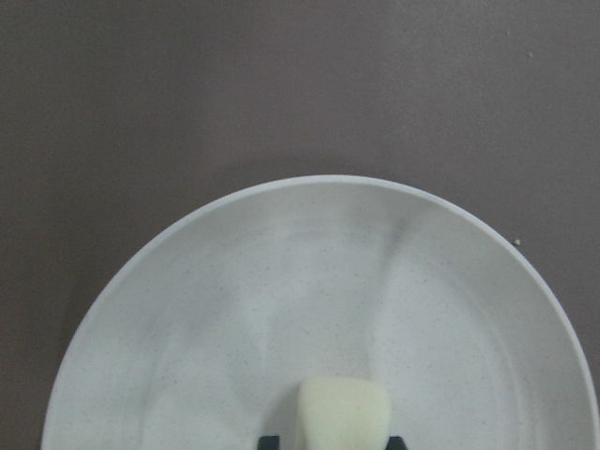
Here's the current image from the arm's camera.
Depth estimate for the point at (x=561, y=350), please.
174mm

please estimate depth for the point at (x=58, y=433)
146mm

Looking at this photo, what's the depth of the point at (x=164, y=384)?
167mm

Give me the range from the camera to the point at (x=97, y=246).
179mm

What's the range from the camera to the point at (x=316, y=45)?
197mm

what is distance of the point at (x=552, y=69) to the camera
207mm

